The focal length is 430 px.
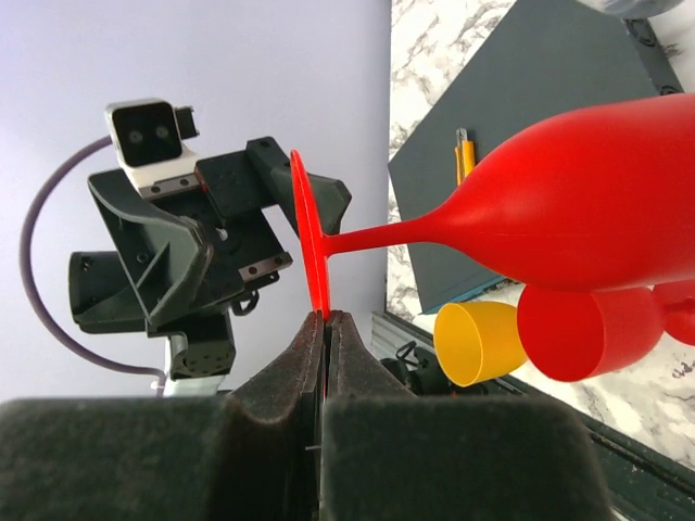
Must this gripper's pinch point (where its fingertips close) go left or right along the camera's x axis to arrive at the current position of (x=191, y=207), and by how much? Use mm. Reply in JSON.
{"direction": "left", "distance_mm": 103}

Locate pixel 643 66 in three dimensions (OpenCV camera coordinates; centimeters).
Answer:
(25.3, -17.0, 36.3)

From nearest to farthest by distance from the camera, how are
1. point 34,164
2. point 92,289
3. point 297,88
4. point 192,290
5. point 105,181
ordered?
point 192,290
point 105,181
point 92,289
point 34,164
point 297,88

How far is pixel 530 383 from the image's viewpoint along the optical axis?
1.850 ft

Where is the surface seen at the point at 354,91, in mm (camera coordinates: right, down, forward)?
(8, -360, 890)

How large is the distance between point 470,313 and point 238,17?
70.5 cm

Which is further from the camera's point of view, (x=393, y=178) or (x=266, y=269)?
(x=393, y=178)

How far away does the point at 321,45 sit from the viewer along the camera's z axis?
33.48 inches

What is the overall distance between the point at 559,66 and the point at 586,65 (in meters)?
0.033

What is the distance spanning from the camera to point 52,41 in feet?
2.224

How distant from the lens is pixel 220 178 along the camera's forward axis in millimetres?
299

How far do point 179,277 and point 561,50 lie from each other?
0.439 m

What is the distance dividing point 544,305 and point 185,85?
71.4 centimetres

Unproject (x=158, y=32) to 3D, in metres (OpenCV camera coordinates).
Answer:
(-0.337, -0.404, 0.734)

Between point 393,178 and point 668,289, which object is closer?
point 668,289

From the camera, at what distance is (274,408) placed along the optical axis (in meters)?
0.068

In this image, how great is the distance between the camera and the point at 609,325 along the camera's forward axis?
0.920 ft

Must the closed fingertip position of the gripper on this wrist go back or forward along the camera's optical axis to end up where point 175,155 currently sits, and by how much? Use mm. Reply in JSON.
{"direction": "forward", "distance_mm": 160}

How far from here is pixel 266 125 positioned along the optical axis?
830 mm

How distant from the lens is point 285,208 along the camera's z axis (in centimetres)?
28.8

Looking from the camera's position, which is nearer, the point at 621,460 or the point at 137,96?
the point at 621,460

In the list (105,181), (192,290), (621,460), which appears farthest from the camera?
(621,460)

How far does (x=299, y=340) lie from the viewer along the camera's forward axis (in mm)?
112

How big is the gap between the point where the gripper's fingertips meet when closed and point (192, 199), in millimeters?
189

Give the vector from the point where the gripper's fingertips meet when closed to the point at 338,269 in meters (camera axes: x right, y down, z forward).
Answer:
(-0.022, -0.006, 0.788)

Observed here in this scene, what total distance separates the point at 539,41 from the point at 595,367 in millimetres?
360

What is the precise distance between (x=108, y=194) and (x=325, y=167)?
66.9 cm
